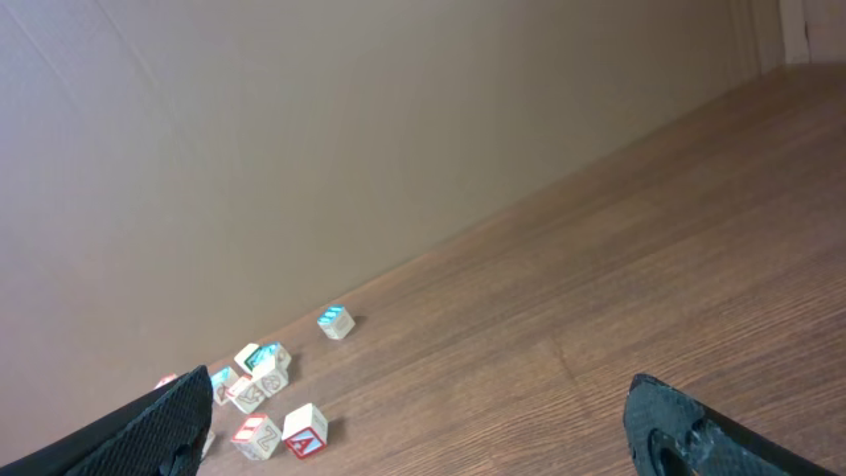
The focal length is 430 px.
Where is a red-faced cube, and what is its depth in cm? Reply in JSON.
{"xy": [307, 425], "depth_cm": 37.7}
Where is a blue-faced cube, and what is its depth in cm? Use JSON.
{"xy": [336, 323], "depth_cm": 54.0}
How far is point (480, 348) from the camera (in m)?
0.398
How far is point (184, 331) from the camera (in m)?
0.662
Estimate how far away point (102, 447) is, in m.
0.063
